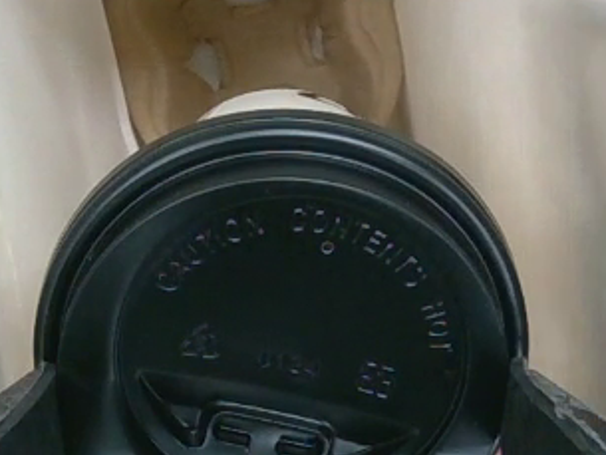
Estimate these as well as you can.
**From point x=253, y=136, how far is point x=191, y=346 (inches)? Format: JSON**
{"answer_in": 1.4}

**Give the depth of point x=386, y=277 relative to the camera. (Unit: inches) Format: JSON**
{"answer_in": 5.5}

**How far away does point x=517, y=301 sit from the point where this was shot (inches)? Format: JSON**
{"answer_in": 5.6}

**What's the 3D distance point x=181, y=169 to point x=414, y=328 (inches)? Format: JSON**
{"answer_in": 1.8}

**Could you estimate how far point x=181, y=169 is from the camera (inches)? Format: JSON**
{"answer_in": 5.4}

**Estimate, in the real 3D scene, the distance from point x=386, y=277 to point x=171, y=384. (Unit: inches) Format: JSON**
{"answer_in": 1.6}

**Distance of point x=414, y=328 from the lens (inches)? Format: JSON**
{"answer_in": 5.6}

